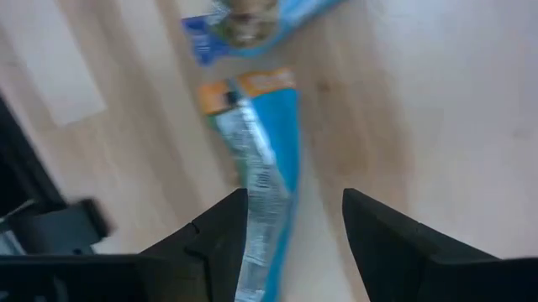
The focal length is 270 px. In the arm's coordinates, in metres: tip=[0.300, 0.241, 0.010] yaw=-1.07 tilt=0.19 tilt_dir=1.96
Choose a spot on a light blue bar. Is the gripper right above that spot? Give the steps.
Light blue bar: at (262, 181)
Where the gripper would land: (296, 199)
Gap right in the picture ~ -0.012 m
Gap up in the picture ~ 0.011 m
Picture right, in the arm's axes = (cos(yaw), sin(yaw)) = (cos(-1.07), sin(-1.07)) = (0.480, -0.877)
Picture up, in the arm's axes = (-sin(yaw), cos(yaw)) = (0.877, 0.480)
Move = gap right * picture right + gap up * picture up = -0.012 * (0.480, -0.877) + 0.011 * (0.877, 0.480) = (0.004, 0.016) m
Goal = tip + move = (0.300, 0.241) + (0.004, 0.016) = (0.304, 0.257) m
Length of the move = sqrt(0.004**2 + 0.016**2) = 0.016 m
Lined up (within 0.02 m)? 0.016 < 0.02, so yes
